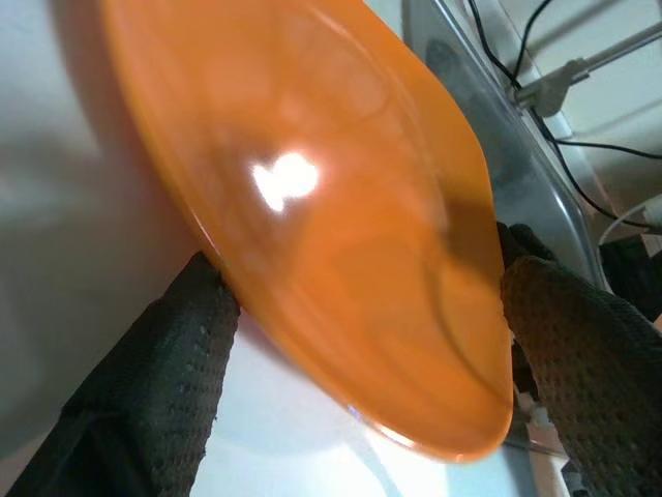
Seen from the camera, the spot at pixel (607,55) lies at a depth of 19 in.
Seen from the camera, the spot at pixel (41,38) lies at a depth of 4 in.
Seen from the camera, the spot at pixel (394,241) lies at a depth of 7 in.
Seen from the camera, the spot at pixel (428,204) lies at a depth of 9 in.
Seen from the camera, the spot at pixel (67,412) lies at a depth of 2 in.
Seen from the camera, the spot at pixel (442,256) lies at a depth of 8 in.
